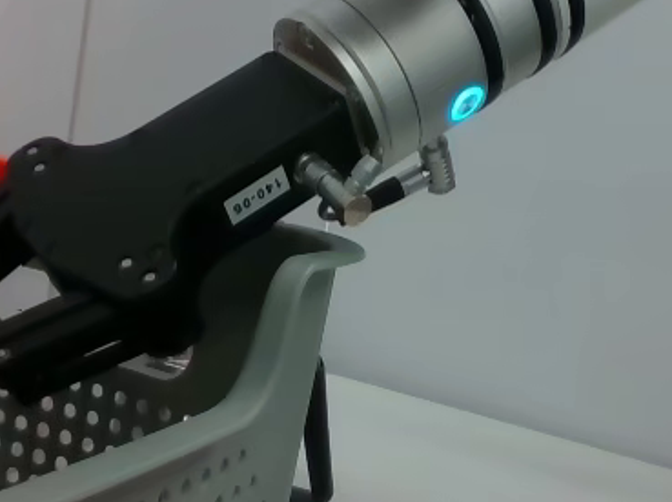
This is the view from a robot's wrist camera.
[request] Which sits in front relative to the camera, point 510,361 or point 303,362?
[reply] point 303,362
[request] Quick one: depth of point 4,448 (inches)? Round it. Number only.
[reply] 16
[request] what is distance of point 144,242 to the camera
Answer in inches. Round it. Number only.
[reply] 12
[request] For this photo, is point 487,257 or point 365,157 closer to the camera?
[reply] point 365,157
